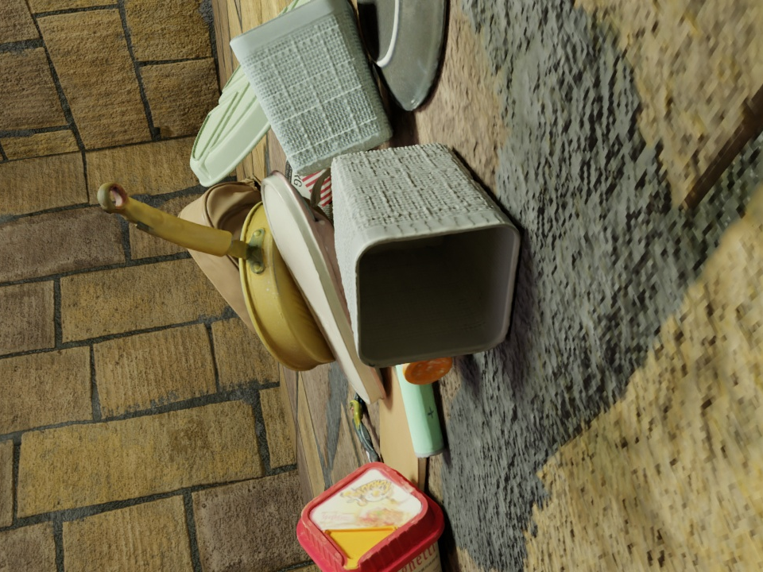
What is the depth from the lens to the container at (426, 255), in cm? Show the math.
Opposite edges: (425, 144), (425, 360)
Real size parallel to the image plane ≈ 13.1 cm
Size in the image = 360 − 144 = 216 px
Focal length ≈ 730 px
Distance = focal length × real size / size in the image = 730 × 13.1 / 216 = 44.3 cm
